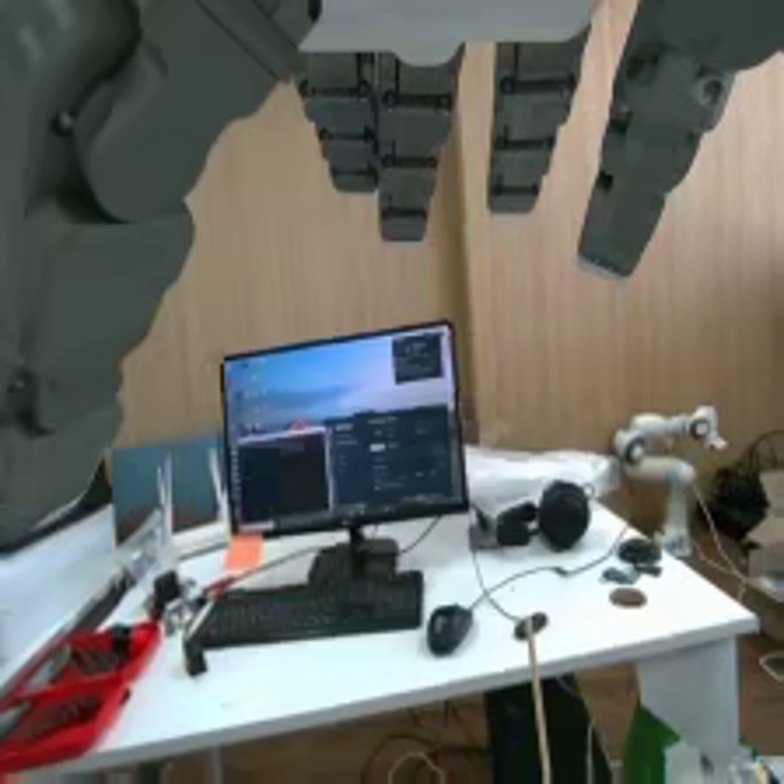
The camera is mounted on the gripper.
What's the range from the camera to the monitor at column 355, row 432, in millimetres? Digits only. 1070
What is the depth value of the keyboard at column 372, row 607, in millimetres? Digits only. 897
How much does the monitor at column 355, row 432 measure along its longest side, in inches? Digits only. 20.2
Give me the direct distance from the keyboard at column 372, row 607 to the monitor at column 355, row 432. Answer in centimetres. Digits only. 29.6
